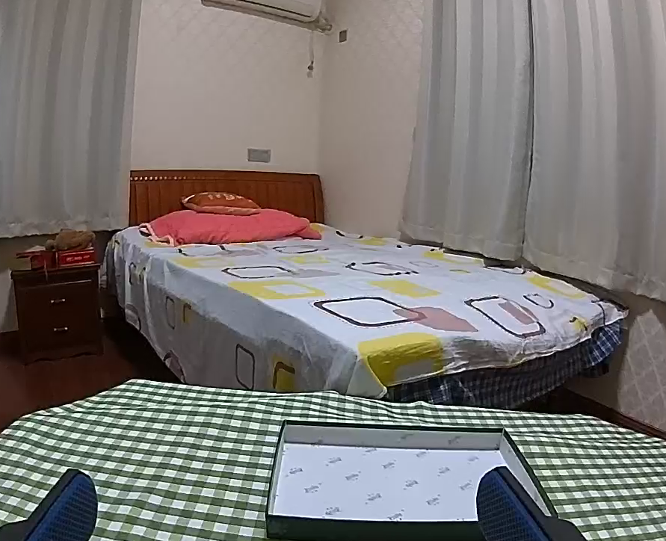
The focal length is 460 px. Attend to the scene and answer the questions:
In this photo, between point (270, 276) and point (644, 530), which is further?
point (270, 276)

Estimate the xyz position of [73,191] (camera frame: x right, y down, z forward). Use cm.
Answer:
(-142.0, -49.0, 226.1)

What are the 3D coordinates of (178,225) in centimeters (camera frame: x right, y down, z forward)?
(-80.7, -25.5, 233.6)

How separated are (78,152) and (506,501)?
268.1 centimetres

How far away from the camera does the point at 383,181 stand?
2.914 meters

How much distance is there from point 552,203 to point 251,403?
5.644ft

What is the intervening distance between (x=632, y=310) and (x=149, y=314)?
205.3 cm

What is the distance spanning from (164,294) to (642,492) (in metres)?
1.600

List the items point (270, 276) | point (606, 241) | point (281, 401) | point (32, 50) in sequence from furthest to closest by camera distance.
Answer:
1. point (32, 50)
2. point (606, 241)
3. point (270, 276)
4. point (281, 401)

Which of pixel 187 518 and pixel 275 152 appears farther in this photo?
pixel 275 152

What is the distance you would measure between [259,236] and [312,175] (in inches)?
41.29

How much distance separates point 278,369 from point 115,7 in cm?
239.7

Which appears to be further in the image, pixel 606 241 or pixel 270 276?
pixel 606 241

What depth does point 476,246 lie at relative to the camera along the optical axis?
221.9cm

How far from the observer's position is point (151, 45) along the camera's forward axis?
2.465 meters

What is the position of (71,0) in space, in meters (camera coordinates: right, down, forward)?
(-1.406, -1.629, 1.992)

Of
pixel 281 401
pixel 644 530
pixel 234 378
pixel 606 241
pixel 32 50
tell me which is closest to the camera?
pixel 644 530

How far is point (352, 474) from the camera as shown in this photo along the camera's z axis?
1.814 feet

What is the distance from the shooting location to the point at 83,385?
1792mm

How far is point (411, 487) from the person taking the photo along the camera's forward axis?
530 mm

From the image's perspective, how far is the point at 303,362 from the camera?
0.957 metres

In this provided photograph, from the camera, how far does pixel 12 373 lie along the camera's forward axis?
1.800 meters

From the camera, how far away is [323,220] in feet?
11.048
